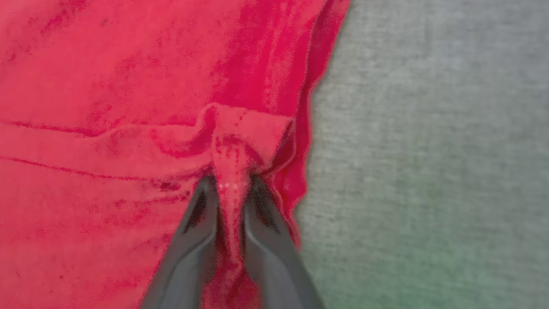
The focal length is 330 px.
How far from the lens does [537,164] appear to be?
8.9 cm

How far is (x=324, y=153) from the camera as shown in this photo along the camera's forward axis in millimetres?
94

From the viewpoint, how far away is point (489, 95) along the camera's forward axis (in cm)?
9.3

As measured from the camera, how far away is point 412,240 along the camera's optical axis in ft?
0.29

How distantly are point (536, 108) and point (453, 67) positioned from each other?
23 mm

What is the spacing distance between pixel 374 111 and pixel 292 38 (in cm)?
3.2

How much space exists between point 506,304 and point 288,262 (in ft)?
0.18

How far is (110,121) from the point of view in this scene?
10.2cm

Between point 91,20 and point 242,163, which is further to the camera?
point 91,20

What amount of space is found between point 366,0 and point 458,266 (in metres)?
0.08

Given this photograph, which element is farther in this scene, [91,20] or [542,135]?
[91,20]

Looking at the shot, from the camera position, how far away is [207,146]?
0.316 feet

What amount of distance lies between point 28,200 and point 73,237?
2.4cm

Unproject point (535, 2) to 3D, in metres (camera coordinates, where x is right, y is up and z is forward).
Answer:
(0.072, 0.042, 0.098)

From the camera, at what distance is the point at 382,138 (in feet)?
0.31

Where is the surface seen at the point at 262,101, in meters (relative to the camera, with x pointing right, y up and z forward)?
(-0.004, 0.015, 0.097)

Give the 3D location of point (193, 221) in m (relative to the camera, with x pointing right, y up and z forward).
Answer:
(-0.021, -0.017, 0.081)

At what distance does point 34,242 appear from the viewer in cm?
9.8

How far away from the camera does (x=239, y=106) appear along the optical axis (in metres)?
0.10

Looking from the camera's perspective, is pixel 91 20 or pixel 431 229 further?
pixel 91 20

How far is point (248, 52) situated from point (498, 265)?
8.8 centimetres
